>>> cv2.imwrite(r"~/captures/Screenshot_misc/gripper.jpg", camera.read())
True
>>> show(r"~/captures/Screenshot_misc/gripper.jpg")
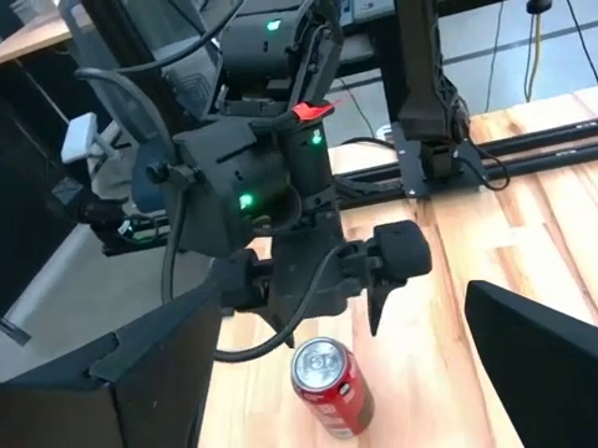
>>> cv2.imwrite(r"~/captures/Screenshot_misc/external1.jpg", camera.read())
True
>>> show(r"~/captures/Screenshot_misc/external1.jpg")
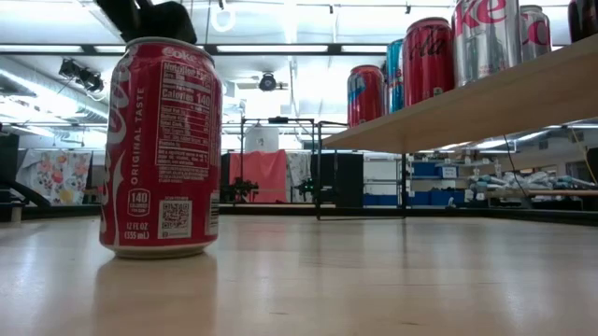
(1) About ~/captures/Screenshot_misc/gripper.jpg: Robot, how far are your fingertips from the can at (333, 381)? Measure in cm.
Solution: 27.9 cm
